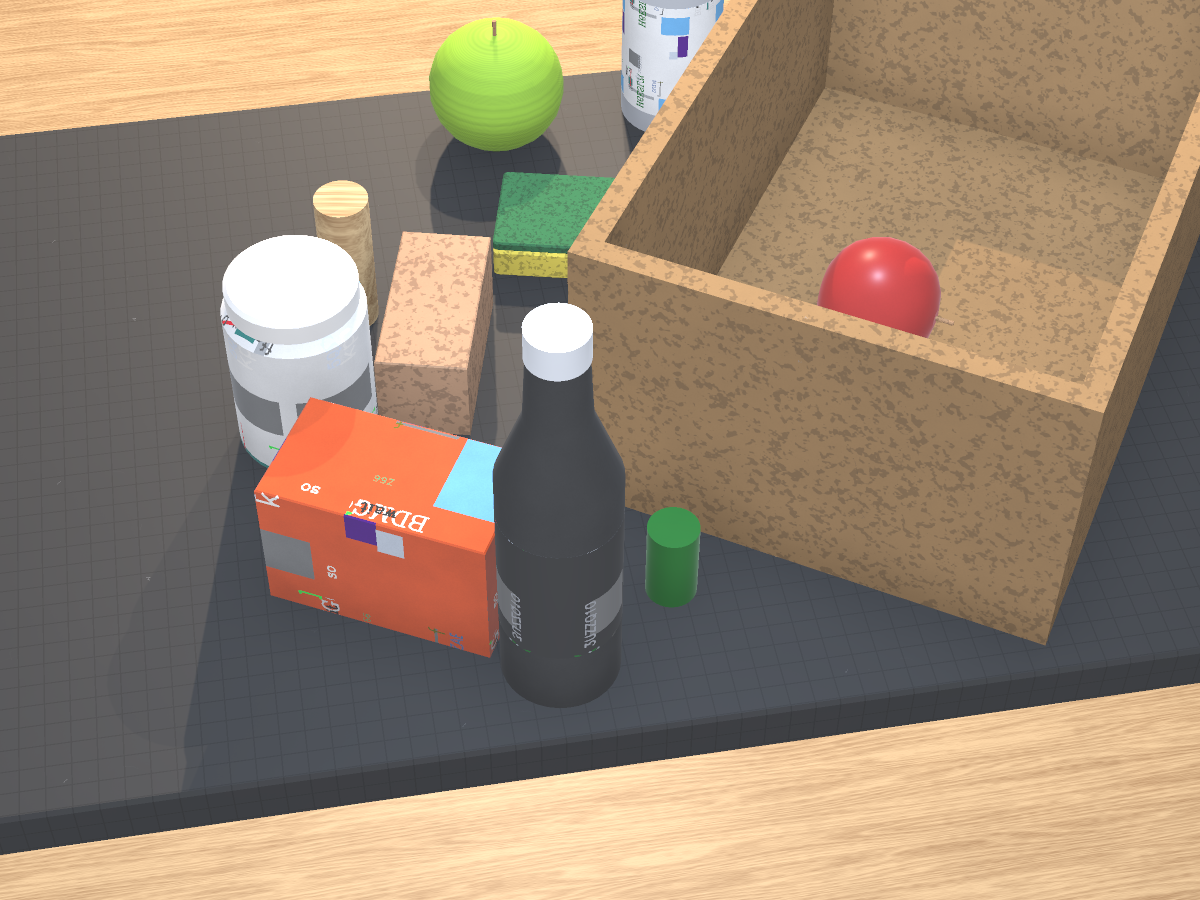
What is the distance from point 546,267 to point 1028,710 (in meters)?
0.83

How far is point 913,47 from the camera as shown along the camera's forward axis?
1.37 m

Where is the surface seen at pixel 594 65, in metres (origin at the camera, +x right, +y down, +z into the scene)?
(-0.006, -0.429, 2.531)

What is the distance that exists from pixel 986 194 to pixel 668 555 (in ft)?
1.21

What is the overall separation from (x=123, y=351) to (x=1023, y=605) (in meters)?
0.51

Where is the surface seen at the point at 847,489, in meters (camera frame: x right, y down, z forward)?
(0.121, 0.019, 1.110)

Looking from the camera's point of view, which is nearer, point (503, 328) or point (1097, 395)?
point (1097, 395)

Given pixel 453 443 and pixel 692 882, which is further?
pixel 692 882

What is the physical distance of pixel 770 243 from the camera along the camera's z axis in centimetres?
132.3

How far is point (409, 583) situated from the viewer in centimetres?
110.1

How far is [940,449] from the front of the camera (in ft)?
3.49

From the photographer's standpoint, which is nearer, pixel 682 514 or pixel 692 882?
pixel 682 514

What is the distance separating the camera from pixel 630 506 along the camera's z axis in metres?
1.19

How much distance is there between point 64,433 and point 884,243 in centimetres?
45.4

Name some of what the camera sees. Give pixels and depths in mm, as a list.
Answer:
- bottle (559, 523): 1001 mm

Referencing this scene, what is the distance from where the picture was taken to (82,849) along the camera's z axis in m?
1.85

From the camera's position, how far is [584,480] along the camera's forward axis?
99.4 centimetres

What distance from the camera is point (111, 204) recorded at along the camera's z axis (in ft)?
4.42
